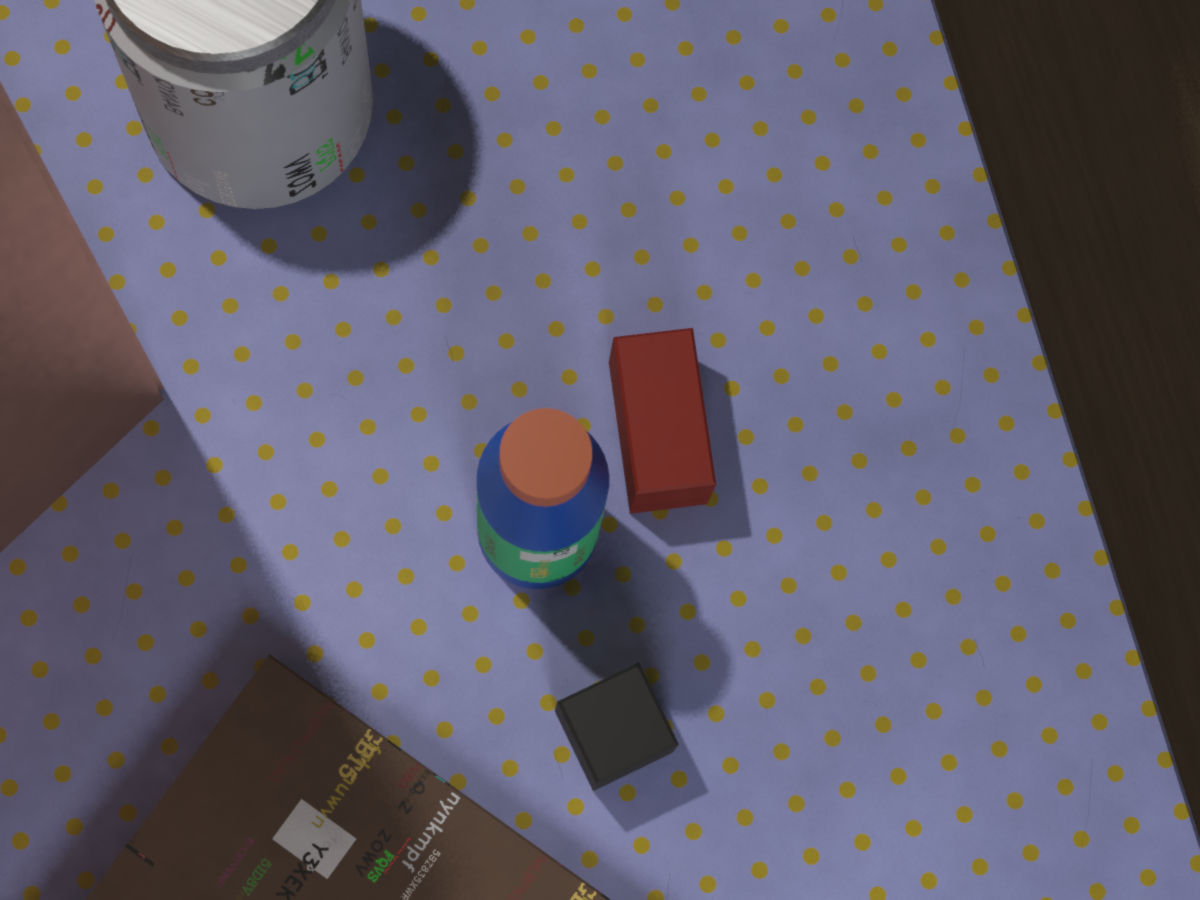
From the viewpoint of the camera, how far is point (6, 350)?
73.0cm

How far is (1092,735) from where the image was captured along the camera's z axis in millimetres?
886

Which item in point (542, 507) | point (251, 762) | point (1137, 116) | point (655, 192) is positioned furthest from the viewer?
point (1137, 116)

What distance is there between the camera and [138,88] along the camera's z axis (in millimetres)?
825

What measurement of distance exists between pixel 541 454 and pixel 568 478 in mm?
12

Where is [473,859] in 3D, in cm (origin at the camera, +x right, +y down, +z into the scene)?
(-4.6, 14.7, 85.1)

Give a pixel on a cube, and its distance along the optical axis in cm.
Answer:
[616,726], 84.5 cm

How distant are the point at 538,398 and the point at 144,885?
232 millimetres

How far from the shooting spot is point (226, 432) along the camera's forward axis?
0.896 m

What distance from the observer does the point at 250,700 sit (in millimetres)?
860

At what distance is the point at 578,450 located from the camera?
76.6 cm

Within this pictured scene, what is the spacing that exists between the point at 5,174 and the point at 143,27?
0.515 feet

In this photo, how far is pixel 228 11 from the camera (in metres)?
0.777

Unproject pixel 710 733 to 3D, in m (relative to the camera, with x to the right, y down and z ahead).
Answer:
(0.041, 0.105, 0.879)

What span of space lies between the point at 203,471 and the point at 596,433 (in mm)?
149

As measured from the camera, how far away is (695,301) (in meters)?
0.916

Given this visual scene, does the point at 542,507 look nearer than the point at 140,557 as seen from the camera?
Yes

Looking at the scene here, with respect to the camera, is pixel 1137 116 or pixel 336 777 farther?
pixel 1137 116
